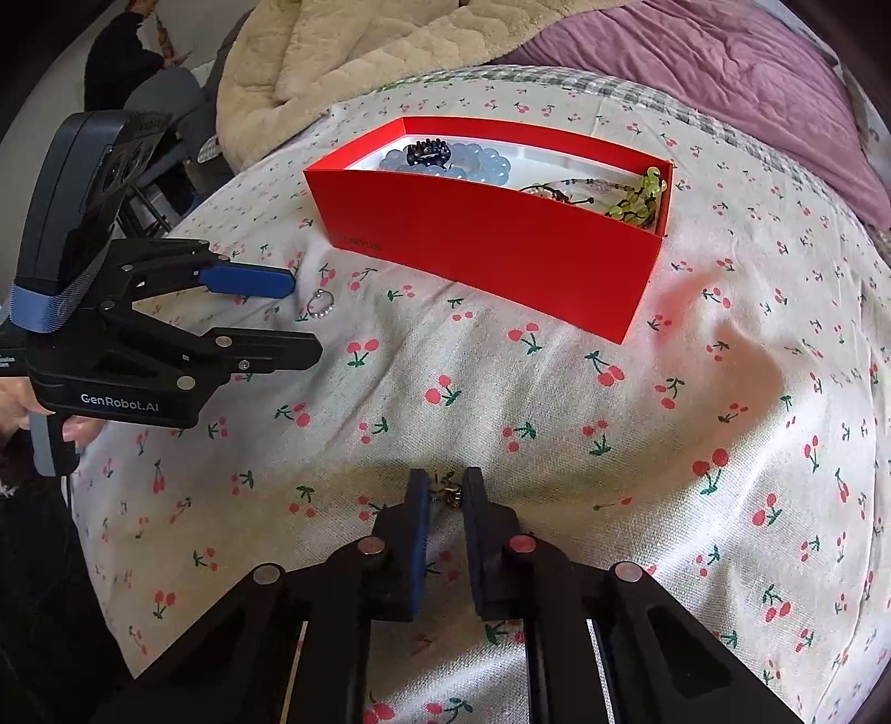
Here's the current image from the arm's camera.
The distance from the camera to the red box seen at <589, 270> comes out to 11.4 cm.
